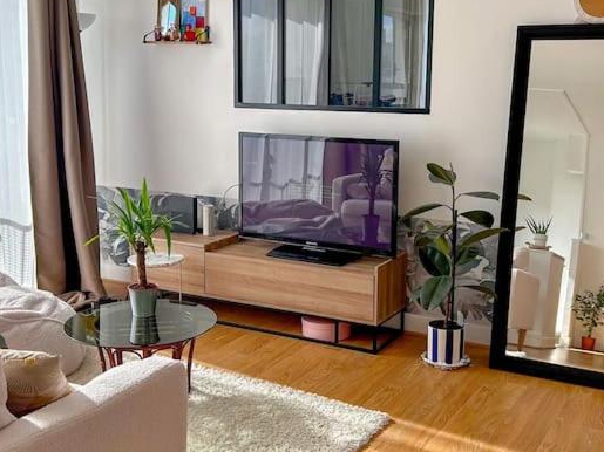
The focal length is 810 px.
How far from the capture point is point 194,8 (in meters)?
4.88

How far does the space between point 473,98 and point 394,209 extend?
27.6 inches

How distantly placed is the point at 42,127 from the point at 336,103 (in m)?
1.74

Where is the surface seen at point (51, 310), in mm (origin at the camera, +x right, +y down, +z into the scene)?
(-1236, 417, 3993)

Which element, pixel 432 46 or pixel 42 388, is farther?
pixel 432 46

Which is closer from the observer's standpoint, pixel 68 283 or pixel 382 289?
pixel 382 289

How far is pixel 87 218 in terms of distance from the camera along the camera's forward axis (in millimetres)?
5004

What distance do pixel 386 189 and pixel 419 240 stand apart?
340mm

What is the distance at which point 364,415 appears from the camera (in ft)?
11.4

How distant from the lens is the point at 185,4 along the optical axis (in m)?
4.91

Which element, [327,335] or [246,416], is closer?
[246,416]

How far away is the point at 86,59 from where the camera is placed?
5358 mm

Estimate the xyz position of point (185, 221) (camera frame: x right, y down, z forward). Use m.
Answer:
(-0.71, -0.03, 4.94)

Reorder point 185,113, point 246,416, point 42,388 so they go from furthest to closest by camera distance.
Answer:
point 185,113 → point 246,416 → point 42,388

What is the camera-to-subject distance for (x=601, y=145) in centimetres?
378

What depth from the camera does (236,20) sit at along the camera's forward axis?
4758 mm

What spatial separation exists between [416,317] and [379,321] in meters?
0.43

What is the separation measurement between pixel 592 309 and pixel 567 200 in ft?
1.74

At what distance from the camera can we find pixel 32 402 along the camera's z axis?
2.13 meters

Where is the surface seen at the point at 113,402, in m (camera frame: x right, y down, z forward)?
(-0.50, 0.47, 2.15)

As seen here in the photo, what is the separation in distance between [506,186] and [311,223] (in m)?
1.09

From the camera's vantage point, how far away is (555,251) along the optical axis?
3931 millimetres

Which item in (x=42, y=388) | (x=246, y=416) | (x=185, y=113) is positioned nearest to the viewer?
(x=42, y=388)
